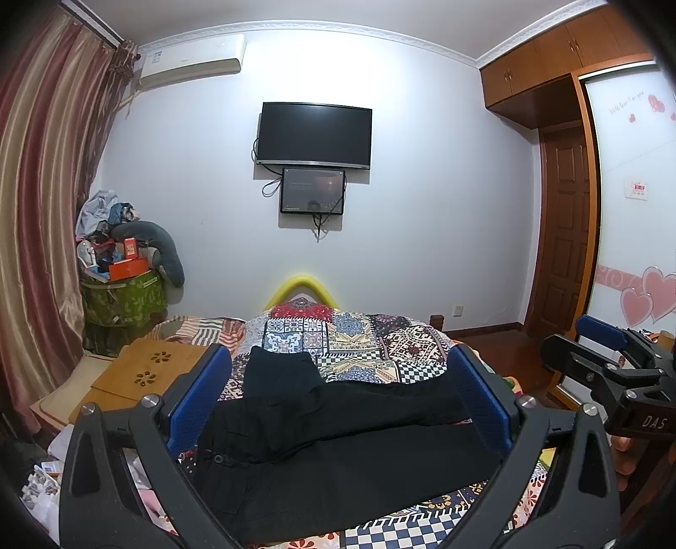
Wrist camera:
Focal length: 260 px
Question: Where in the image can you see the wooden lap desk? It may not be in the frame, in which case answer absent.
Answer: (143,372)

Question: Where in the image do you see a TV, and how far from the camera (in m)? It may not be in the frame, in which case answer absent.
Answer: (314,135), 1.5 metres

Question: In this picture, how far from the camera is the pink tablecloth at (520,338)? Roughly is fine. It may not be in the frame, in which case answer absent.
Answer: absent

